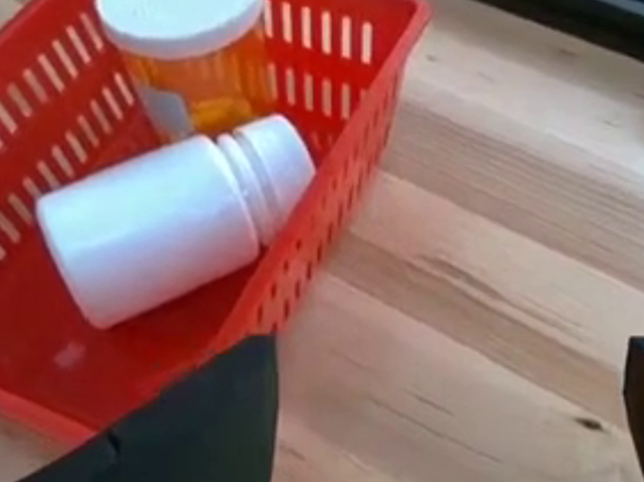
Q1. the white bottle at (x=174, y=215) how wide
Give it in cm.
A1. 3.8

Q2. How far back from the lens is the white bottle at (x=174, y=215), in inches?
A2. 7.7

